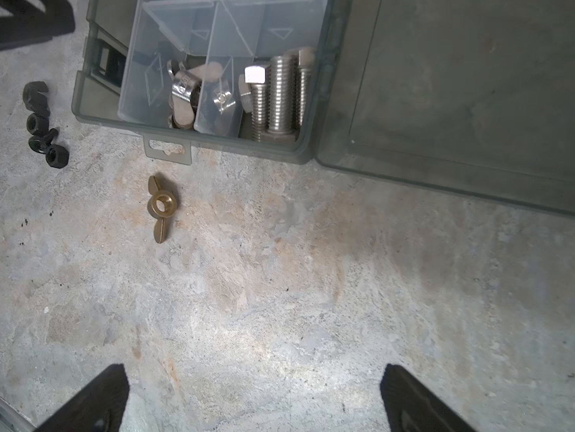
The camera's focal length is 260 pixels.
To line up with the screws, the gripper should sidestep right.
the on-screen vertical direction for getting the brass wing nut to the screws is up
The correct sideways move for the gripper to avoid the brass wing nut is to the right.
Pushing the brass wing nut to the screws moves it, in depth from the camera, closer
